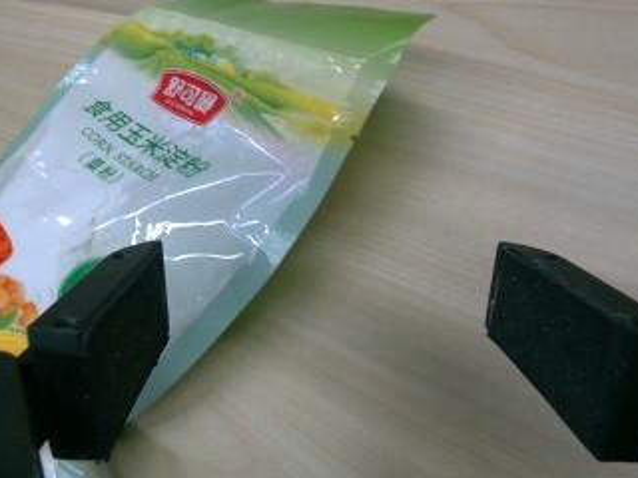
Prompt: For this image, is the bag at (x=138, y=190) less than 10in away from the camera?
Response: Yep.

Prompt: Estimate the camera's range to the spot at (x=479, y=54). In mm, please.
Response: Roughly 176mm.

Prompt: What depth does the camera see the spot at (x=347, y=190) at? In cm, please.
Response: The depth is 17.2cm.

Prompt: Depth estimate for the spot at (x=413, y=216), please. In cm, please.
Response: Looks like 16.2cm.

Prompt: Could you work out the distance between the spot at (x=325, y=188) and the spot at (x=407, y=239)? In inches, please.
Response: approx 1.5in

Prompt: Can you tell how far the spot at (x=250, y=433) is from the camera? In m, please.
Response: It's about 0.151m away.

